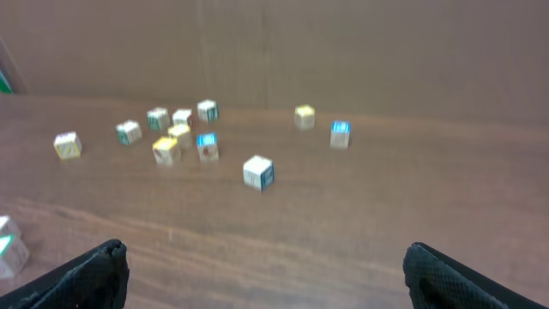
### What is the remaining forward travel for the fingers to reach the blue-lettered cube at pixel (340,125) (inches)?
That'd be 14.8in.

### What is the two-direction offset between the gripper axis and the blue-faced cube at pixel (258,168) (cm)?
Aligning the claw with the blue-faced cube at pixel (258,168) in the gripper frame takes 2.0cm to the left and 10.4cm down.

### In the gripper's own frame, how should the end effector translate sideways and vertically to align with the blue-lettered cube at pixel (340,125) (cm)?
Move the gripper 11.2cm to the right and 8.2cm down.

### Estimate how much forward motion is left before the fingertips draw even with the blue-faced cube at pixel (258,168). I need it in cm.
26.1cm along the approach axis.

